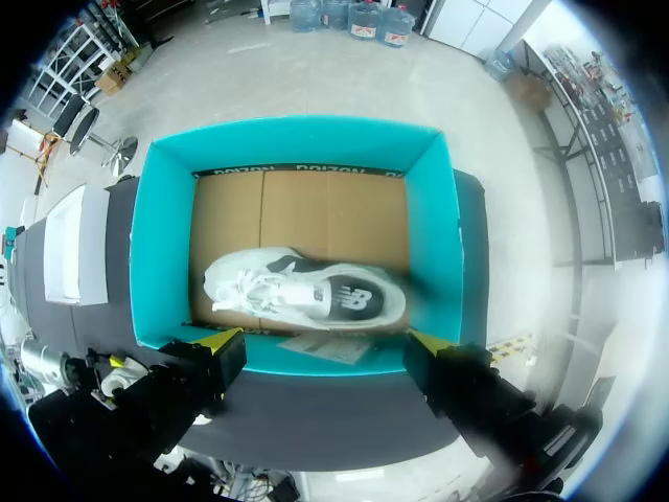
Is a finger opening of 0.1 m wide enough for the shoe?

yes

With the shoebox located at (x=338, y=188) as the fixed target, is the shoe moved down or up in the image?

up

